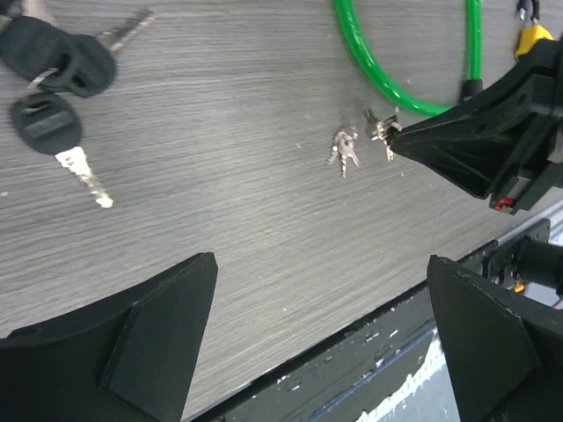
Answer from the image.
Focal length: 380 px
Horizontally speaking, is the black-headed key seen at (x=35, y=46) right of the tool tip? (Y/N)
N
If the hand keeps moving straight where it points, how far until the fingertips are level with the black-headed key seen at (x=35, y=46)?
Approximately 8cm.
